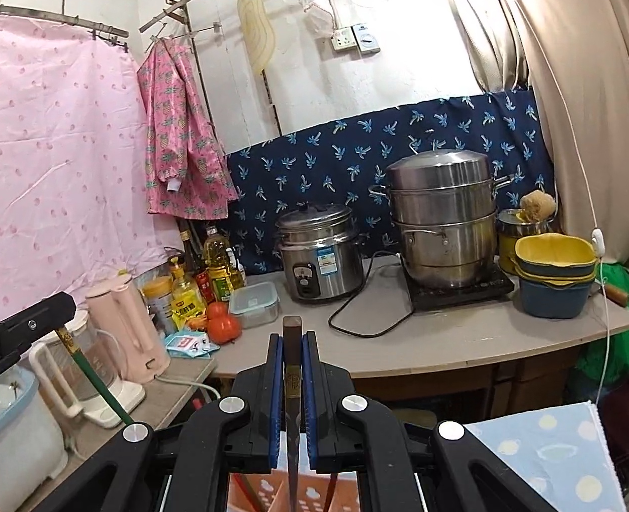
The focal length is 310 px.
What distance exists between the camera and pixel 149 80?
0.96 metres

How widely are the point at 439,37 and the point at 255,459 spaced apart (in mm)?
1338

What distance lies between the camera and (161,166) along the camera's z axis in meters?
0.95

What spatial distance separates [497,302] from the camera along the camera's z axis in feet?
2.31

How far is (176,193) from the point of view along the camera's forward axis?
3.425 feet

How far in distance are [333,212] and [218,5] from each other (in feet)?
3.65

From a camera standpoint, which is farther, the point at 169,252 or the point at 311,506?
the point at 169,252

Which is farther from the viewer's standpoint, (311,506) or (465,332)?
(465,332)

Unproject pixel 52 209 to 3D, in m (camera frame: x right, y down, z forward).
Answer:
(-0.727, -0.141, 0.637)

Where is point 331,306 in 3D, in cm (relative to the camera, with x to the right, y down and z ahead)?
(5.0, 14.8, 90.2)

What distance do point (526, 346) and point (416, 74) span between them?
3.255ft

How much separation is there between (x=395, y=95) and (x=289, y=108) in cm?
41.6

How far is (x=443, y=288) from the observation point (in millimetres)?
751

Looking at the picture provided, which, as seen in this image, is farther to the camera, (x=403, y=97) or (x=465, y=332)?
(x=403, y=97)

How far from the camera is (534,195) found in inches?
28.44

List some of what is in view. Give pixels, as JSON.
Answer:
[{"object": "brown chopstick", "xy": [292, 432]}]

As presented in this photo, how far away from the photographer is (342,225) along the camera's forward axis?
0.90m

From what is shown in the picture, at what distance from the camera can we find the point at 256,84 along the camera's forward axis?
44.35 inches
